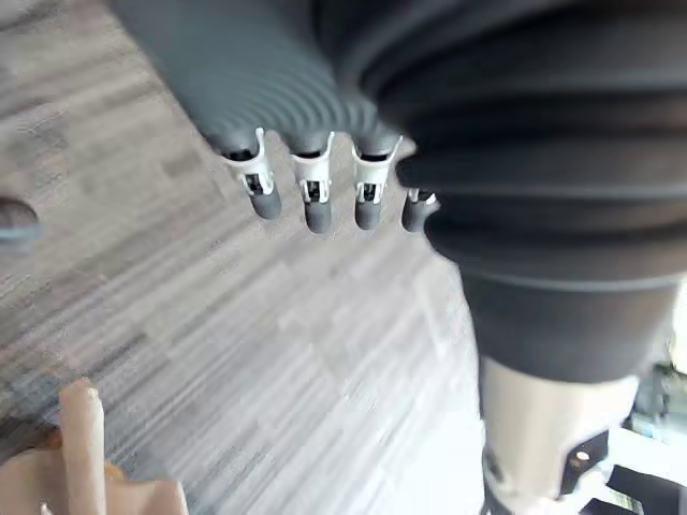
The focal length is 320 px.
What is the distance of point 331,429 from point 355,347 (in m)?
0.247

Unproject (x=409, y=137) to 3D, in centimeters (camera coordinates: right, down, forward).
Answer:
(1.1, -2.7, 6.5)

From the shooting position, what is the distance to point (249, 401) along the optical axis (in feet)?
2.564

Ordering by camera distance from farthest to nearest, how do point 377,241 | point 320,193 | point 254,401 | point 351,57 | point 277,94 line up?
point 377,241, point 254,401, point 320,193, point 277,94, point 351,57

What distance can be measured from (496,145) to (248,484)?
96.6cm

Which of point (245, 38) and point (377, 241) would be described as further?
point (377, 241)

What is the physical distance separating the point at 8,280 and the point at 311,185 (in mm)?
602

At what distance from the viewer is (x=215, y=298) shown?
703 millimetres

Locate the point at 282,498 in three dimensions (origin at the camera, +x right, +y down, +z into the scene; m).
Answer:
(-0.185, 0.607, 0.868)

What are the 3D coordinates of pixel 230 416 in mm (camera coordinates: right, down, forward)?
(-283, 340, 754)

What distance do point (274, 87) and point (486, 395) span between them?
0.343 ft

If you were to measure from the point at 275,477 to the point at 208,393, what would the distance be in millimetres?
321

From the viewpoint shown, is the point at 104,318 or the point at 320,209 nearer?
the point at 320,209

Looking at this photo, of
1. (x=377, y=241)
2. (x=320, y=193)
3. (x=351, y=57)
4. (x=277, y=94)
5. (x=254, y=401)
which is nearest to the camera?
(x=351, y=57)

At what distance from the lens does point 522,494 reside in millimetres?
148

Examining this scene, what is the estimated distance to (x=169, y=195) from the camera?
2.040 ft

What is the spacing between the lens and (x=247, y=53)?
2.66 inches

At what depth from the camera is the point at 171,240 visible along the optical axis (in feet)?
2.081

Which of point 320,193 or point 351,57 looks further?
point 320,193

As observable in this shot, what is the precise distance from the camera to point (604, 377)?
0.062 meters

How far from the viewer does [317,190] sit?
0.539 feet

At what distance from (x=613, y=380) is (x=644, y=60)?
53 mm

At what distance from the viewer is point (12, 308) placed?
494mm
